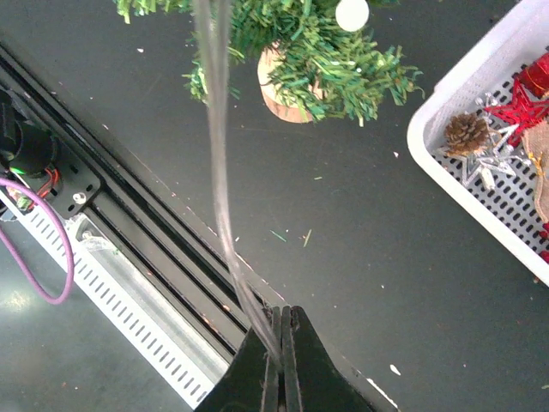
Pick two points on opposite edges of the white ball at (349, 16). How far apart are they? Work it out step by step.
Actual span ≈ 1.5 cm
Opposite edges: (335, 16), (368, 16)
Span in the image = 368 - 335 = 33 px
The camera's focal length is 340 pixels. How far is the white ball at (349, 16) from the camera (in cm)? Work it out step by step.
Distance = focal length × actual span / span in the image = 340 × 1.5 / 33 = 15.5 cm
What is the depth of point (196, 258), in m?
0.43
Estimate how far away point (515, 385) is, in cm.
37.4
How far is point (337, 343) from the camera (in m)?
0.40
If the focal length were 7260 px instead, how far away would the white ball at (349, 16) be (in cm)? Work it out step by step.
Distance = focal length × actual span / span in the image = 7260 × 1.5 / 33 = 330.0 cm
